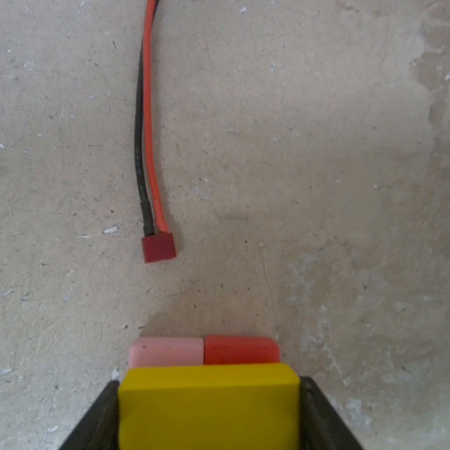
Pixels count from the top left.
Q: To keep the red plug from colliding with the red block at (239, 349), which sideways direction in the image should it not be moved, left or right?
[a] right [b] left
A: [a] right
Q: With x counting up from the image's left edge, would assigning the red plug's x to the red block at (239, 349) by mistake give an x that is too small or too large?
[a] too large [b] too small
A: [b] too small
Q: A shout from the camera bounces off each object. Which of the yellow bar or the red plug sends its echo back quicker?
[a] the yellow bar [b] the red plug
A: [a] the yellow bar
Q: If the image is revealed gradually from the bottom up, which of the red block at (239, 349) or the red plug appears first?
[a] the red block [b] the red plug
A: [a] the red block
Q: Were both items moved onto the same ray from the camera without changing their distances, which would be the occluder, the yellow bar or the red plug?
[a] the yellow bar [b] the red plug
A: [a] the yellow bar
